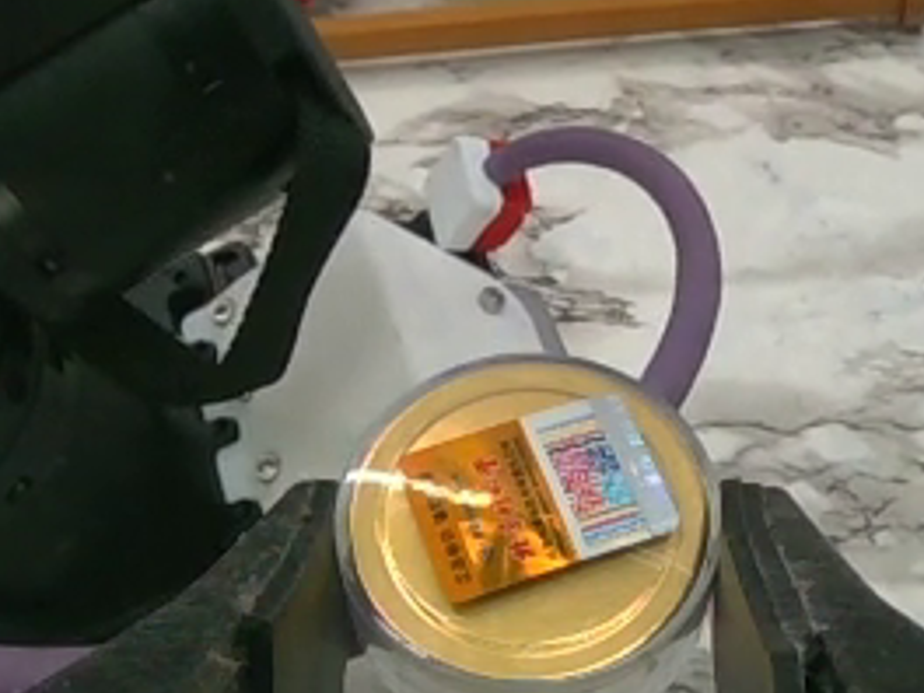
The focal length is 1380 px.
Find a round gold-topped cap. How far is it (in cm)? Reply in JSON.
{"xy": [582, 617], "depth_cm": 13.3}
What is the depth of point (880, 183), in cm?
50.8
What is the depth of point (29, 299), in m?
0.21
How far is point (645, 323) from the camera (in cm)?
48.1
